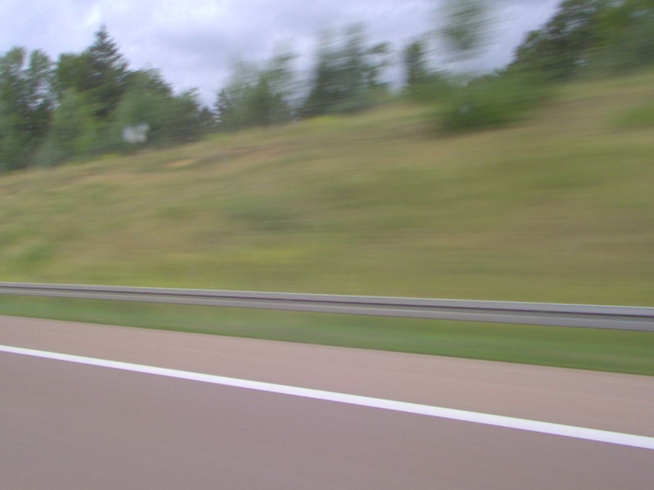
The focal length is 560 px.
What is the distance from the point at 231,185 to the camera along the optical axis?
23321 mm

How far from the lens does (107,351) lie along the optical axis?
813 cm

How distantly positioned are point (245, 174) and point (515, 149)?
1105 centimetres

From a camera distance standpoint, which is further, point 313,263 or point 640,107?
point 640,107

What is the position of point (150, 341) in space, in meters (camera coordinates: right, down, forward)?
(-3.00, 1.58, 9.15)

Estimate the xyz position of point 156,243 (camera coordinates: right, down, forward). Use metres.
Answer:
(-6.20, -0.04, 19.63)

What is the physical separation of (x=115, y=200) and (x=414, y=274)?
16922 millimetres

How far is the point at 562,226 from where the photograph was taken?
14584mm

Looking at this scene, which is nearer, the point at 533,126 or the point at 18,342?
the point at 18,342

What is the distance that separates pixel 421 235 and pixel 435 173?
12.2ft

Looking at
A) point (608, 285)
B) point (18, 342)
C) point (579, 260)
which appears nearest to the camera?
point (18, 342)

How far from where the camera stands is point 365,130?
25.8m

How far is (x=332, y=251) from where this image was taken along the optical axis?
52.3 feet

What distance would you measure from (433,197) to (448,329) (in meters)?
7.59

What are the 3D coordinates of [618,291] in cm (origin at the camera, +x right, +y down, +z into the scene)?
(569, 89, 1160)

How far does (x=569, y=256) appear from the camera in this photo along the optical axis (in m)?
13.3

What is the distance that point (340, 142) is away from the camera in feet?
82.6

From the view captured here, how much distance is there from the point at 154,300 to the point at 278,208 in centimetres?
721

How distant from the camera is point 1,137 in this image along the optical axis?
5308cm

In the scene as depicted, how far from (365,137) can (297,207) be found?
7126 mm

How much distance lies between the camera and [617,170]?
16.2 m

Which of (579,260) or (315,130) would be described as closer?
(579,260)

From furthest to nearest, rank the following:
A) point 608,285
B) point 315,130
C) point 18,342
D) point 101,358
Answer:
point 315,130 → point 608,285 → point 18,342 → point 101,358
